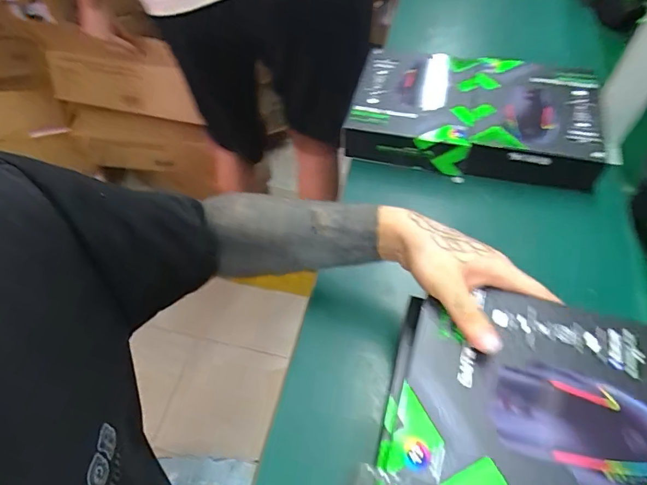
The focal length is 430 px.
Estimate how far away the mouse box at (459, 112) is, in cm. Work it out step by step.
Opposite edges: (344, 124), (604, 145)
True size: about 35.3 cm
Size in pixels = sqrt((604 - 344)^2 + (145 - 124)^2) = 261 px
Distance from the camera = focal length * true size / size in pixels = 430 * 35.3 / 261 = 58.2 cm
